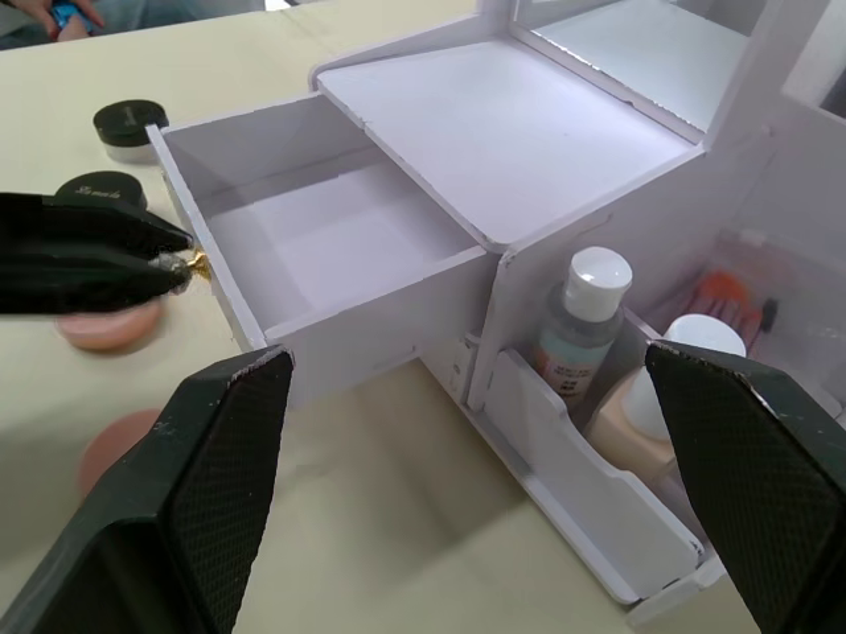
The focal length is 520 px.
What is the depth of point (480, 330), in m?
0.233
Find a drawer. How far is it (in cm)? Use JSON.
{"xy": [341, 267], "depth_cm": 24.2}
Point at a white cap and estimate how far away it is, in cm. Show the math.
Position in the image: (600, 271)
Opposite edges: (589, 321), (607, 248)
Apparent span = √((607 - 589)² + (321 - 248)²) = 75 px
Real span ≈ 3.0 cm
Distance from the camera = focal length × real span / apparent span = 520 × 3.0 / 75 = 20.8 cm
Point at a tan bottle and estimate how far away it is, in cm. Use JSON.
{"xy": [627, 432], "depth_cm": 19.9}
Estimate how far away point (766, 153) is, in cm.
26.2
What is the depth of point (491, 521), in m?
0.253
